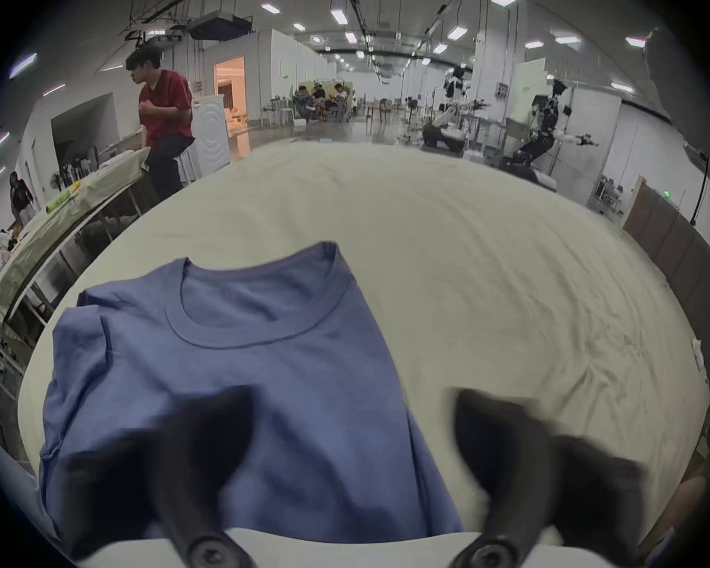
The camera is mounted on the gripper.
Tell me the distance between the camera and the spot at (476, 116). Use mm.
Answer: 2565 millimetres
What's the camera depth reading for the spot at (456, 253), in mm?
Answer: 259 millimetres
How much is the distance from the shirt seen at (260, 373) to the spot at (299, 94), in mm?
Answer: 6916 millimetres
Tell me which of the shirt seen at (260, 373) and the spot at (299, 94) is more distant from the lens.
Answer: the spot at (299, 94)
Is the spot at (347, 412) farther from the camera than the spot at (452, 125)?
Answer: no
Which one is closer up, the spot at (539, 176) or the spot at (387, 425)?
Answer: the spot at (387, 425)
